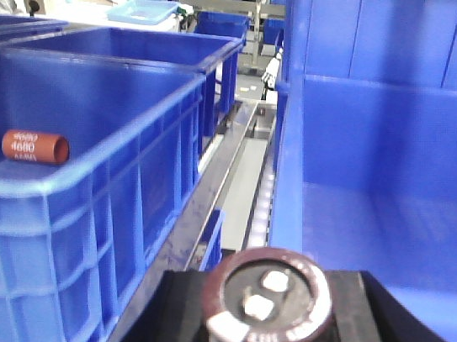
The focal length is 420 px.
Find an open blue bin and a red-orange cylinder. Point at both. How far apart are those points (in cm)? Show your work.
Open blue bin: pixel (401, 143), depth: about 59.5 cm
Red-orange cylinder: pixel (34, 147), depth: about 60.9 cm
Gap in the image plane: about 52.5 cm
Depth gap = 60.9 - 59.5 = 1.4 cm
Total distance = sqrt(gap in the image plane^2 + depth gap^2) = sqrt(52.5^2 + 1.4^2) = 52.5 cm
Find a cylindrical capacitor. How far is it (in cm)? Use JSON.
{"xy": [268, 323], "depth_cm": 8.3}
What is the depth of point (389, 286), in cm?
45.1
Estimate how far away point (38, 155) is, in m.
0.613
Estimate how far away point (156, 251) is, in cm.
45.1
